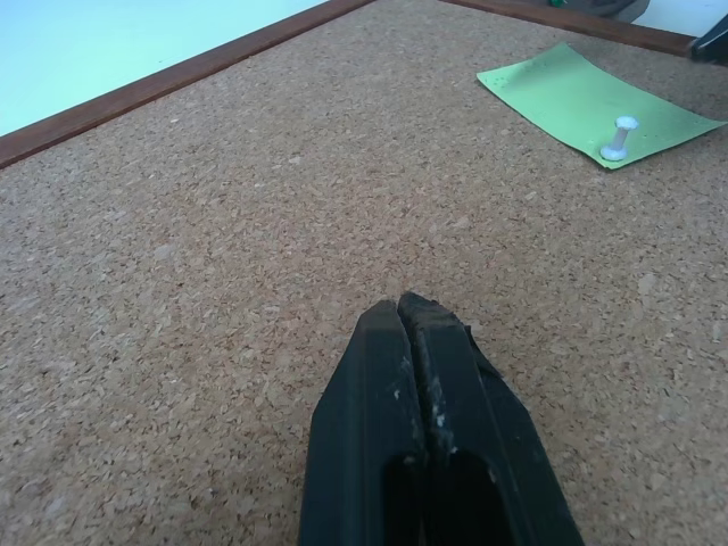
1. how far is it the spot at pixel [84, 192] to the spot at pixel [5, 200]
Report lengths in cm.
around 3 centimeters
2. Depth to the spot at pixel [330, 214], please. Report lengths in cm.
around 14 centimeters
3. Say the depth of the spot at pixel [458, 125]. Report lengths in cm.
around 16 centimeters
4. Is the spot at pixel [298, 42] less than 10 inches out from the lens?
yes
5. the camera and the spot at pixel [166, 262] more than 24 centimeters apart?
no
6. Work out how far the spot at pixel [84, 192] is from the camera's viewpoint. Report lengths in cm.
around 15 centimeters
